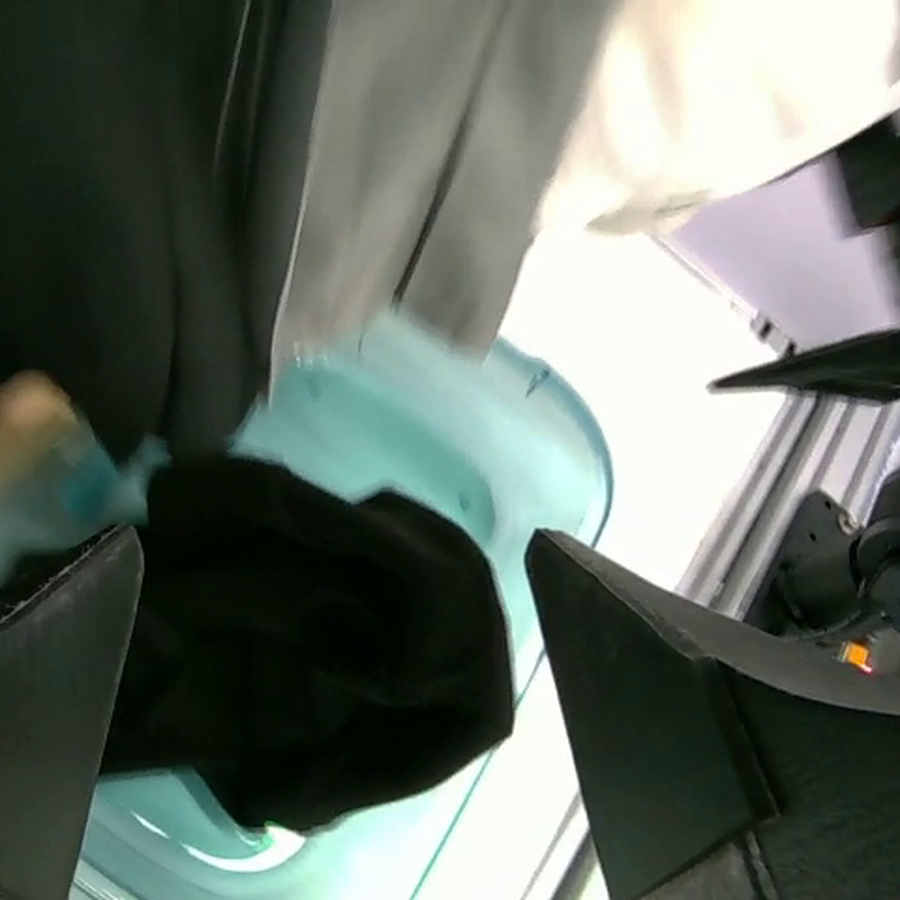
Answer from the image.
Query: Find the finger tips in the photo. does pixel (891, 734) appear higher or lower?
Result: lower
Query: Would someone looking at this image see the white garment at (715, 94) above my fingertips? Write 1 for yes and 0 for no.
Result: 1
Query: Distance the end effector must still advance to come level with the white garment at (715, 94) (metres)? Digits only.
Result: 0.157
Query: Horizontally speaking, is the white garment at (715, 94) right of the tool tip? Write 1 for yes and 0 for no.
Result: 1
